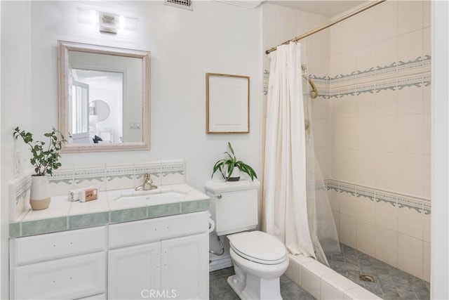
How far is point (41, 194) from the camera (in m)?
1.557
